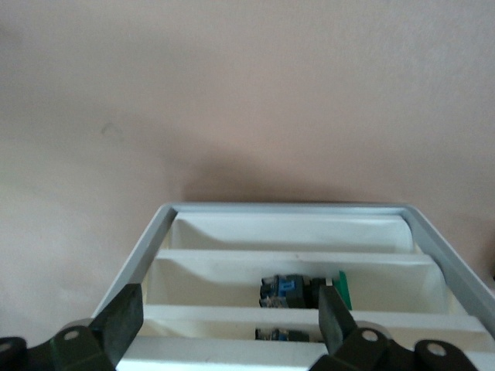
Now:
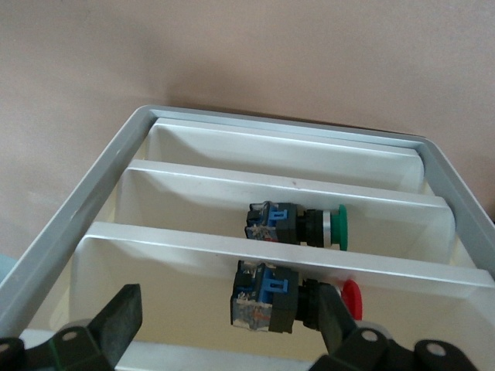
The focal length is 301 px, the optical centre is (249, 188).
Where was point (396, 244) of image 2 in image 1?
[399, 303]
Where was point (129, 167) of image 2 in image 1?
[156, 257]
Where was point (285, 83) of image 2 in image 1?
[280, 173]
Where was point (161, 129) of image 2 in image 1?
[181, 221]
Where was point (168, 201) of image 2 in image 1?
[190, 283]
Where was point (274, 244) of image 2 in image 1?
[285, 310]
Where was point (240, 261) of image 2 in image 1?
[257, 330]
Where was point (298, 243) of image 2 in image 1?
[307, 308]
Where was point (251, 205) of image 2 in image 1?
[263, 279]
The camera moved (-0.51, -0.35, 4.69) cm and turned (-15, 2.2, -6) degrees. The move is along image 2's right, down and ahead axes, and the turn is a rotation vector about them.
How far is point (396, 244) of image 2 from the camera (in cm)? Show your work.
Match in image 1: (399, 303)
Lens distortion: small
Corrected for the turn = (399, 303) rotated by (15, -2.2, 6) degrees = (368, 231)
Shift in x = 368 - 396 = -28 px
Pixels from centre = 368 - 249 = 119 px
Depth = (focal length * move right - pixels from centre * move ahead) / shift = (301 * (-0.51) - 119 * 4.69) / (-28) = (-153.51 - 558.11) / (-28) = -711.62 / (-28) = 25.4 cm
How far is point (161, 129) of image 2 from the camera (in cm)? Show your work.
Match in image 1: (181, 221)
Lens distortion: small
Corrected for the turn = (181, 221) rotated by (15, -2.2, 6) degrees = (169, 134)
Shift in x = 169 - 161 = 8 px, too small to triangulate
Depth ≈ 28.1 cm
